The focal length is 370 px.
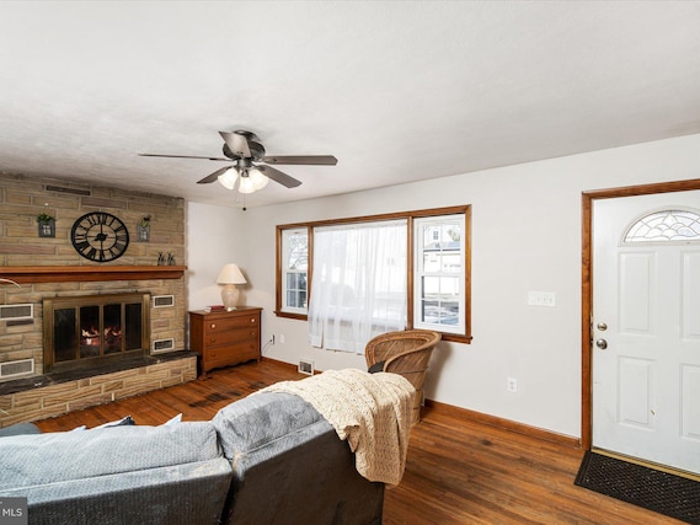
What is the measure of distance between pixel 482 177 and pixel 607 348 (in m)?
1.74

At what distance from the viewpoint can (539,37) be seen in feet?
4.93

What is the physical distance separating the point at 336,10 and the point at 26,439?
168cm

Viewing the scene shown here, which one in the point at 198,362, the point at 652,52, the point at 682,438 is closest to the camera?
the point at 652,52

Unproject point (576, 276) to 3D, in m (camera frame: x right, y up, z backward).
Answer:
(1.81, -0.11, -3.04)

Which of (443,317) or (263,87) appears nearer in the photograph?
(263,87)

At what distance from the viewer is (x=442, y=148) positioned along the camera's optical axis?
2.85 metres

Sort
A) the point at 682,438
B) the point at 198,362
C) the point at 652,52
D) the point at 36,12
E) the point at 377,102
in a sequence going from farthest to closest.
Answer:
1. the point at 198,362
2. the point at 682,438
3. the point at 377,102
4. the point at 652,52
5. the point at 36,12

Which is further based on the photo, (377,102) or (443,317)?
(443,317)

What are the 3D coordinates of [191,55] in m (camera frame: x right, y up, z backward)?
(-0.69, 0.90, -1.58)

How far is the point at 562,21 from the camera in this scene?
1414mm

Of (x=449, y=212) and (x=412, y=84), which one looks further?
(x=449, y=212)

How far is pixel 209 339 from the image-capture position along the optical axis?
468 centimetres

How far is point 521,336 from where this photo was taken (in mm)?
3291

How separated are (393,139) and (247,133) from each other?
1008mm

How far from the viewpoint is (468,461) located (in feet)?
9.17

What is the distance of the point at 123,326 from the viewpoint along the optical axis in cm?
424

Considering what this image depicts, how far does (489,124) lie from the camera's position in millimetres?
2393

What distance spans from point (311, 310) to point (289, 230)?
4.00 feet

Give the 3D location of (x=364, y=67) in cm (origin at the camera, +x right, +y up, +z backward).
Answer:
(6, 90, -170)

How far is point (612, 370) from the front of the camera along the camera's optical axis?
2923 mm

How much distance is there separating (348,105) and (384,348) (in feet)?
8.16

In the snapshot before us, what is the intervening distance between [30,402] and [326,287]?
313cm
